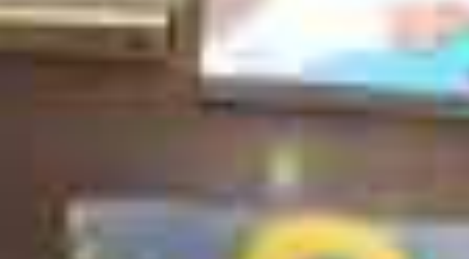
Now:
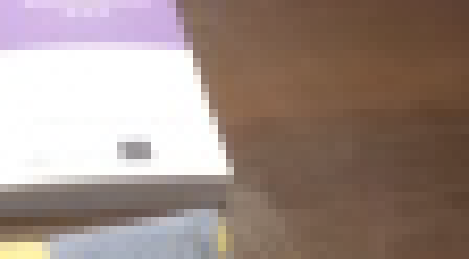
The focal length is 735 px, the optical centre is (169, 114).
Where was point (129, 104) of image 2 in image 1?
out of view
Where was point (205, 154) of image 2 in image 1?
out of view
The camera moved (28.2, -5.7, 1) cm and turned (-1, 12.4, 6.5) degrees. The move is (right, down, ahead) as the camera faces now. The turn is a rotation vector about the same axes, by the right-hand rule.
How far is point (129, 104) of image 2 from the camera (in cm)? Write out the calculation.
In image 1: out of view, so can't triangulate
Depth by eye ~ 37.7 cm
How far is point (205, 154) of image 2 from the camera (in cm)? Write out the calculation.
In image 1: out of view, so can't triangulate
Depth by eye ~ 35.1 cm
